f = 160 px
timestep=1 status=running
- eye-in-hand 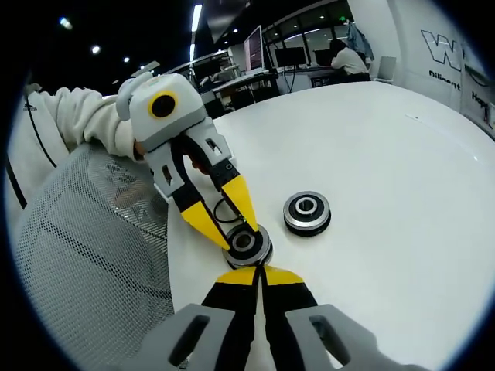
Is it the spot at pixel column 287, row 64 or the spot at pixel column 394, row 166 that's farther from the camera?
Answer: The spot at pixel column 287, row 64.
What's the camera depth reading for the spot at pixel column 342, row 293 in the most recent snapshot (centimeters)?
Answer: ~9.1 cm.
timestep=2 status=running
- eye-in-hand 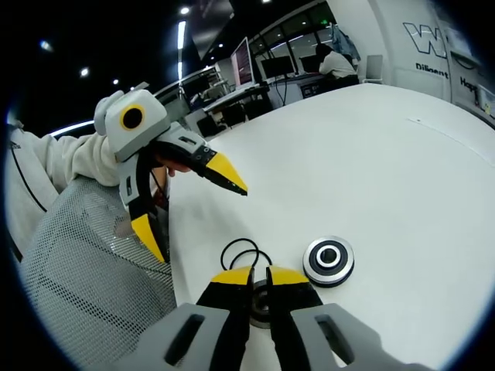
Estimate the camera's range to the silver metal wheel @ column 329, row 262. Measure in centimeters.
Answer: ~10.7 cm.
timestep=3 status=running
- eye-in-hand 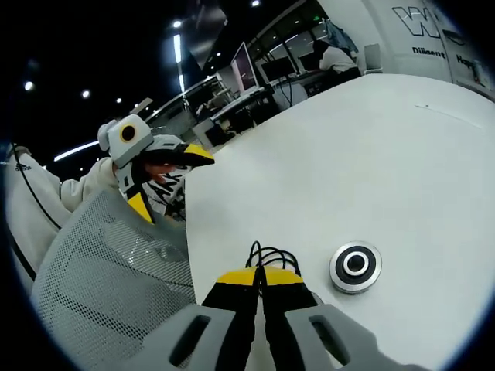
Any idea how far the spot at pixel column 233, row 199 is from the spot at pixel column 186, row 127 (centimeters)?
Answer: ~468.4 cm.
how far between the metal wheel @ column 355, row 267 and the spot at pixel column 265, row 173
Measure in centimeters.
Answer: ~21.7 cm.
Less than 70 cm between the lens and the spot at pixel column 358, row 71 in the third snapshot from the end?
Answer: Nope.
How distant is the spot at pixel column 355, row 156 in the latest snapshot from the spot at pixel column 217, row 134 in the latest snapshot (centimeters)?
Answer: ~348.8 cm.
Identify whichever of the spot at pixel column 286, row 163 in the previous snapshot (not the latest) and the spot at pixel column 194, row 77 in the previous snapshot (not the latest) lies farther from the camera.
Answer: The spot at pixel column 194, row 77 in the previous snapshot (not the latest).
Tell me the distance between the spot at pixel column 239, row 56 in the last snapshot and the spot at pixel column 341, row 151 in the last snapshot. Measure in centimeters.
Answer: ~73.3 cm.
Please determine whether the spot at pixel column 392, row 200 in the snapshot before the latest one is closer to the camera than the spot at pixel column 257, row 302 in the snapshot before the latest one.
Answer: Nope.
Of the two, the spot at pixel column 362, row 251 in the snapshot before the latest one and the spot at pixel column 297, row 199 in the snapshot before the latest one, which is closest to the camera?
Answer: The spot at pixel column 362, row 251 in the snapshot before the latest one.
